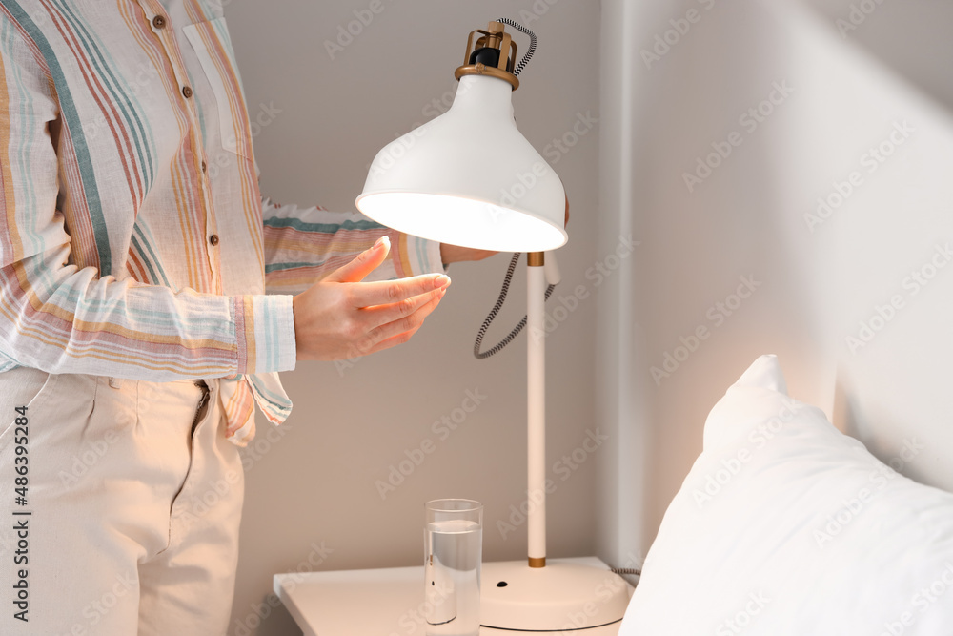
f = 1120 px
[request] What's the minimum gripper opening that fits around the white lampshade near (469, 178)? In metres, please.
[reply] 0.15 metres
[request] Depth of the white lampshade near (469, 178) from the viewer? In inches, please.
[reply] 33 inches
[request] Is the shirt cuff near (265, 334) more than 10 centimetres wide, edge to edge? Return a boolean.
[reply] False
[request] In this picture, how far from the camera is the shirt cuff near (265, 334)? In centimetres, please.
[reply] 97 centimetres
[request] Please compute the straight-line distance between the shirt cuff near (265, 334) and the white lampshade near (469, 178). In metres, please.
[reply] 0.24 metres
